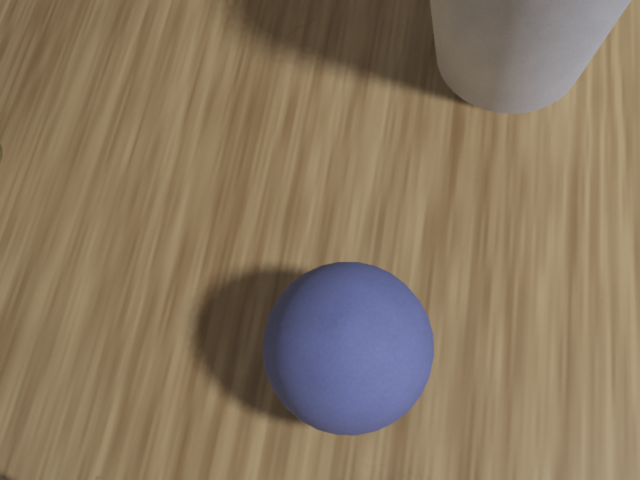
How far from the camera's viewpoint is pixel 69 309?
0.903 ft

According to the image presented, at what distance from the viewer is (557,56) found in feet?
0.818

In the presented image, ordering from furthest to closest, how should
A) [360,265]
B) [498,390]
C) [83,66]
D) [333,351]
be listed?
[83,66], [498,390], [360,265], [333,351]

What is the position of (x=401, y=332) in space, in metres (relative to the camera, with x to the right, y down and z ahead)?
(0.024, 0.028, 0.207)

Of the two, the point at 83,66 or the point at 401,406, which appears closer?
the point at 401,406

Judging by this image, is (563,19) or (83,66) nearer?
(563,19)

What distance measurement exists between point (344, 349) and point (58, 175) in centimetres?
16.8

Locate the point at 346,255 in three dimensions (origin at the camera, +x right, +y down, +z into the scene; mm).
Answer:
(11, 6, 274)

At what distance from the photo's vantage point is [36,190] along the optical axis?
29.9 centimetres

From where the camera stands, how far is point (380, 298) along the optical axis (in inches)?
8.25

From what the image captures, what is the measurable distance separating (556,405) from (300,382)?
0.098m

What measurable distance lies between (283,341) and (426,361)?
1.77 inches

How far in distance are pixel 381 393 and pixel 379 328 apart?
1.9 centimetres

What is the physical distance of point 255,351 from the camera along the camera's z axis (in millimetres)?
261

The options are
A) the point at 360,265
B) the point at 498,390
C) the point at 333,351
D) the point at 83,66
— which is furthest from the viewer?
the point at 83,66

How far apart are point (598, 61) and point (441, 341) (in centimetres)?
14.4

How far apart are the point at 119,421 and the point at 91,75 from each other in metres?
0.161

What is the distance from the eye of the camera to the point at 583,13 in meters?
0.225

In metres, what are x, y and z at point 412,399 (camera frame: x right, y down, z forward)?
(0.029, 0.050, 0.215)

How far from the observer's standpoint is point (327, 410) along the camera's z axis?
20.7 centimetres

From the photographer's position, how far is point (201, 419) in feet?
0.831

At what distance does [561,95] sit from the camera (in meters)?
0.290

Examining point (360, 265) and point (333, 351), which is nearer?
point (333, 351)
